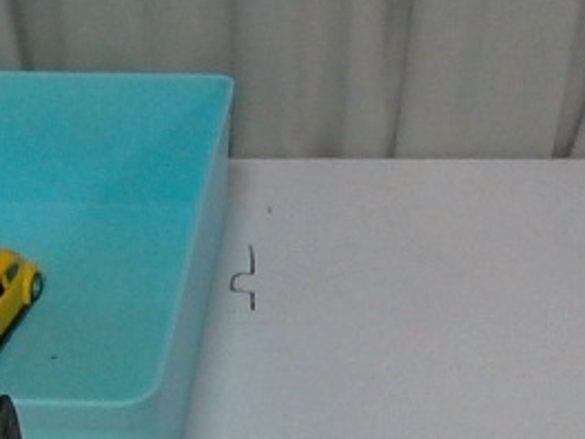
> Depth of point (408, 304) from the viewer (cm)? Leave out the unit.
54.8
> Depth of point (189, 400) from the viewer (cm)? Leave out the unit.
47.0
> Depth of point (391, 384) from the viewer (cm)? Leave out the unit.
48.6
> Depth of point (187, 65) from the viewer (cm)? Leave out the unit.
61.0
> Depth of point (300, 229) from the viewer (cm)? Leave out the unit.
62.6
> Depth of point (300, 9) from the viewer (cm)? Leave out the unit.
59.0
